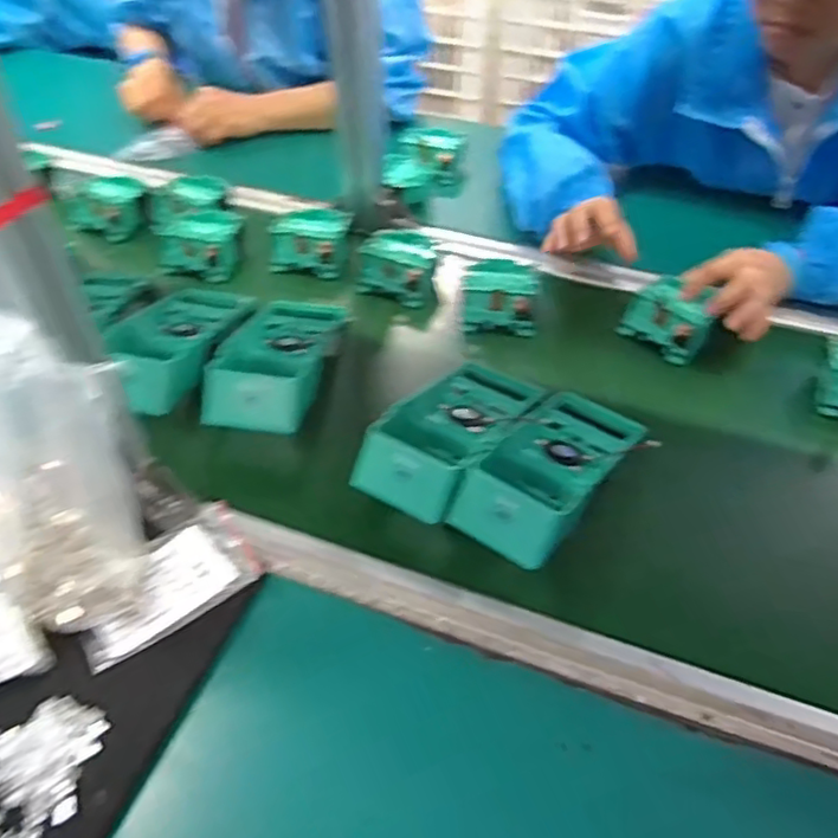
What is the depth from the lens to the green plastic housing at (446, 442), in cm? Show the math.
Opposite edges: (490, 370), (382, 502)
Actual span across the line of sight ≈ 14.4 cm
Apparent span = √((490 − 382)² + (502 − 370)²) = 171 px
Focal length ≈ 720 px
Distance from the camera = focal length × actual span ÷ apparent span = 720 × 14.4 ÷ 171 = 60.6 cm
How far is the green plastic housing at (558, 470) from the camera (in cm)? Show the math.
Opposite edges: (596, 403), (483, 545)
Actual span across the line of sight ≈ 14.4 cm
Apparent span = √((596 − 483)² + (545 − 403)²) = 181 px
Distance from the camera = focal length × actual span ÷ apparent span = 720 × 14.4 ÷ 181 = 57.3 cm
